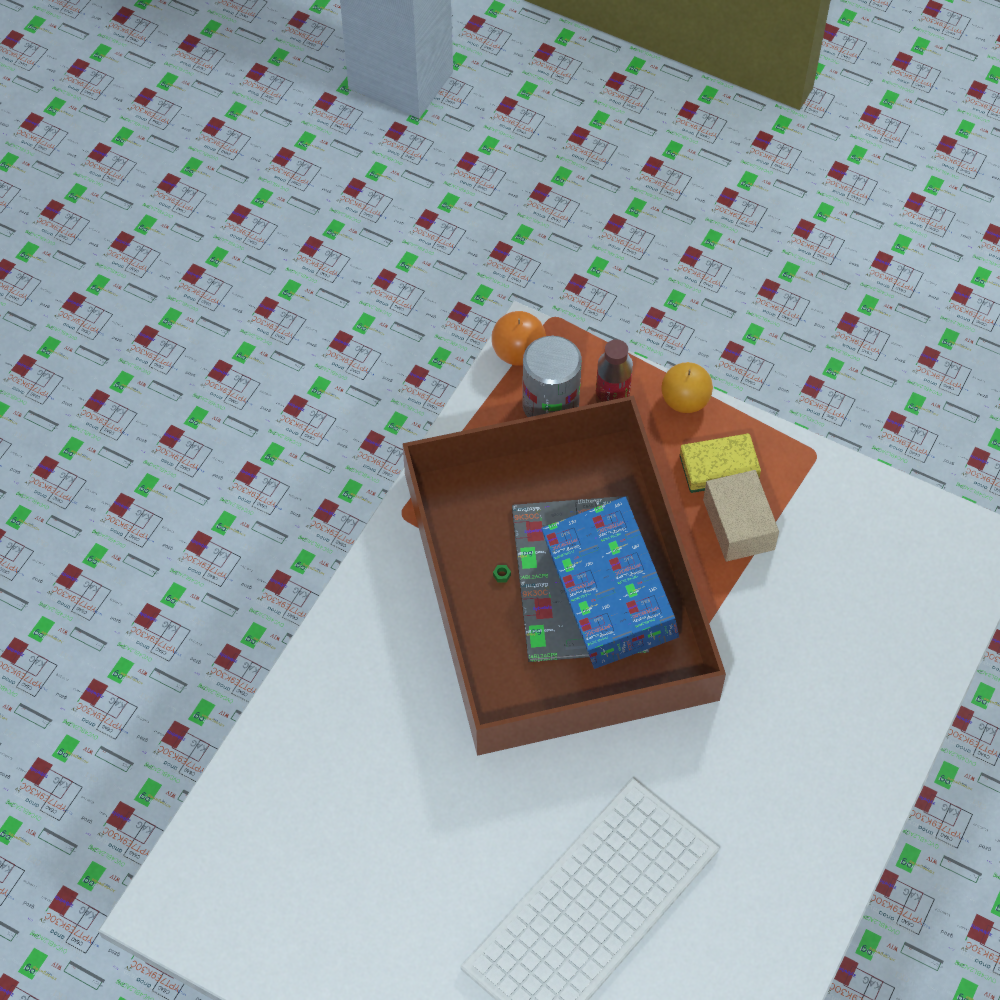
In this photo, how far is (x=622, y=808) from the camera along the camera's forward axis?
7.635 feet

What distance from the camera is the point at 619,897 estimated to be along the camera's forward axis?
2.276 meters

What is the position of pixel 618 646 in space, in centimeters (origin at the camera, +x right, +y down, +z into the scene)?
(14.1, 17.4, 239.0)

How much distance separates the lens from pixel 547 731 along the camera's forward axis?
93.16 inches

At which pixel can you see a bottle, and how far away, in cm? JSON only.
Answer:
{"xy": [614, 372], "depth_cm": 254.8}

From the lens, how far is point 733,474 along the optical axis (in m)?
2.543

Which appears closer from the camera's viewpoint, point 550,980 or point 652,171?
point 550,980

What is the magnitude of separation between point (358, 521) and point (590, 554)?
1210 millimetres

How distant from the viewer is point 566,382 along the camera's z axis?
8.265 feet

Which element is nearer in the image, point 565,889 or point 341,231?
point 565,889

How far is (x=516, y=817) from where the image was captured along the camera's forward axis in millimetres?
2340

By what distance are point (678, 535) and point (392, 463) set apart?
1267 millimetres

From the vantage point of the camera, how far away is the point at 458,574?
2.496 metres

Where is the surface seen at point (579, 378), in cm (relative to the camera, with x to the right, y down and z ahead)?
(10.1, -15.4, 254.7)

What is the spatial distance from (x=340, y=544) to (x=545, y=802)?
4.192 feet

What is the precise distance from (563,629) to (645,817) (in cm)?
26.0

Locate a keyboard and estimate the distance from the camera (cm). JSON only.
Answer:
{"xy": [593, 903], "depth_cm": 227.3}

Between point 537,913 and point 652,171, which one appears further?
point 652,171

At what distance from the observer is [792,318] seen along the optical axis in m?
3.795
